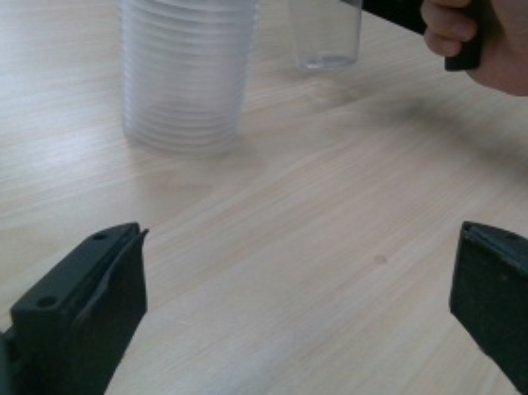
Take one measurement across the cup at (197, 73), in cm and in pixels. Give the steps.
Physical size ~ 6.4 cm
Endpoints: (123, 73), (246, 73)
Size in the image = 246 - 123 = 123 px
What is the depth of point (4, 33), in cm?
31.7
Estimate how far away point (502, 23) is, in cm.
26.1
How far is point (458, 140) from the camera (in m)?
0.314
